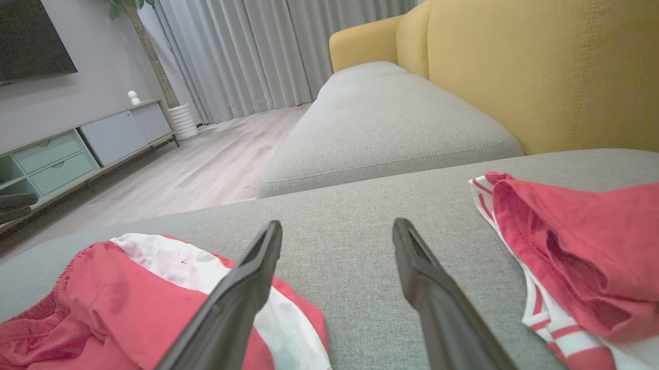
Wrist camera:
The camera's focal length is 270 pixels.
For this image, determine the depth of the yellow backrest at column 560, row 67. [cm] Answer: 43.5 cm.
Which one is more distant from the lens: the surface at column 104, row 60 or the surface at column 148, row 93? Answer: The surface at column 148, row 93.
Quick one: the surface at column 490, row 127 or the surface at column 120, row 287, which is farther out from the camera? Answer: The surface at column 490, row 127.
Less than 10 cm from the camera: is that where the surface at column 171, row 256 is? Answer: No.
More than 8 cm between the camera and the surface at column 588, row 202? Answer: Yes.
